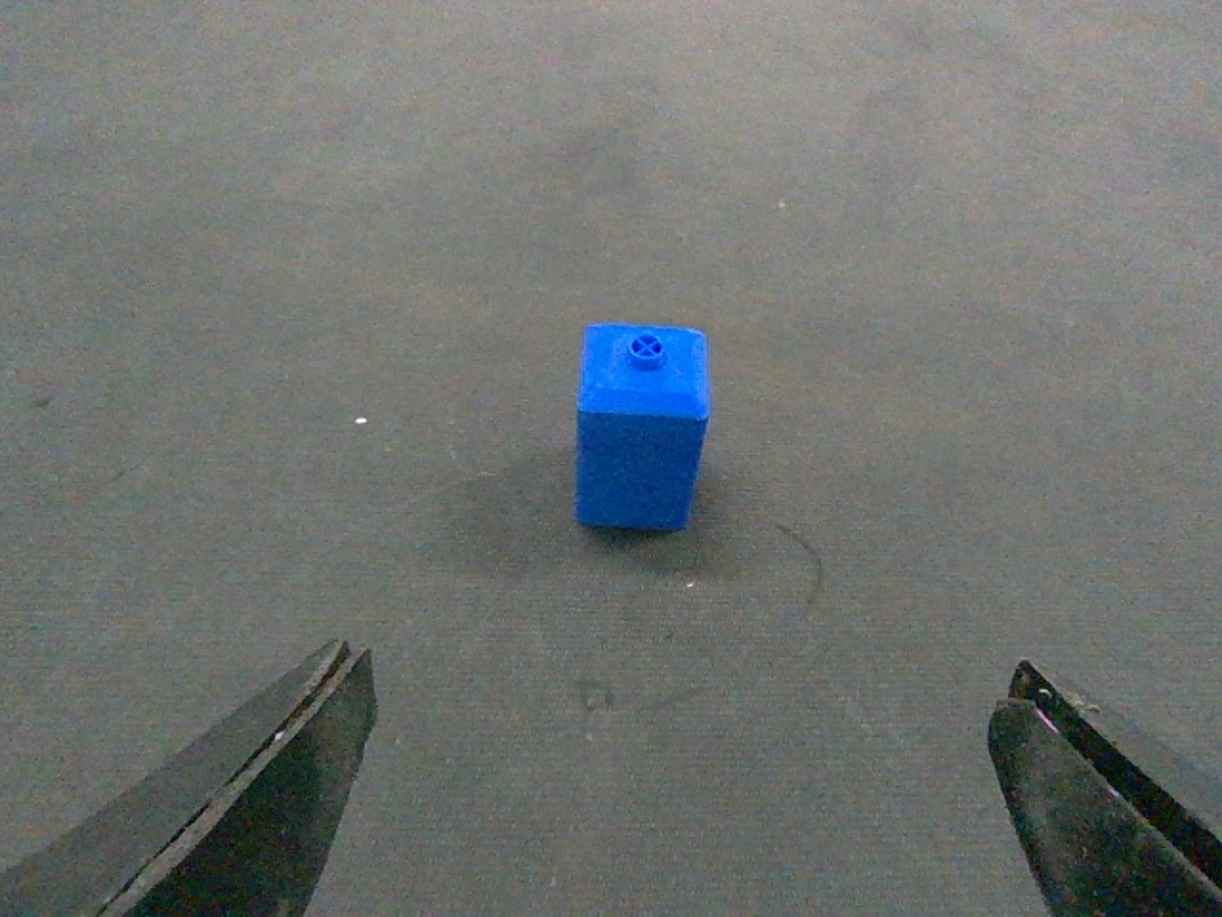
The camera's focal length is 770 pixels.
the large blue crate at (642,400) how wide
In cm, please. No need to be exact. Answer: 4
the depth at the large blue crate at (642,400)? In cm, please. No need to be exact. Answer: 26
